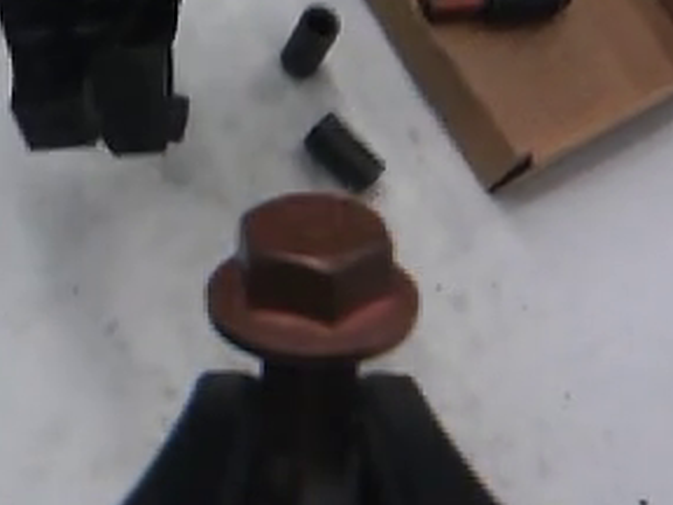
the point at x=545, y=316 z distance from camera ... 19.8 inches.
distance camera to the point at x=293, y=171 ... 19.2 inches.
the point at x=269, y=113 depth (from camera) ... 19.5 inches.
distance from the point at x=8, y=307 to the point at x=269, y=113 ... 5.4 inches.
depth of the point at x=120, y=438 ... 17.0 inches.
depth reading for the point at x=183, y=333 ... 17.8 inches.
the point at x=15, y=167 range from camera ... 17.8 inches.
